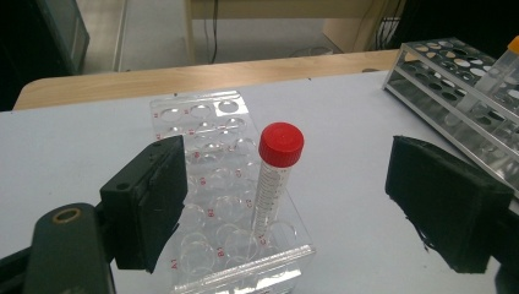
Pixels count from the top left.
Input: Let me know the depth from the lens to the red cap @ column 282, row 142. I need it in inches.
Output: I'd say 4.9 inches.
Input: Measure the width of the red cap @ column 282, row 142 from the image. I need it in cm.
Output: It's about 1.9 centimetres across.
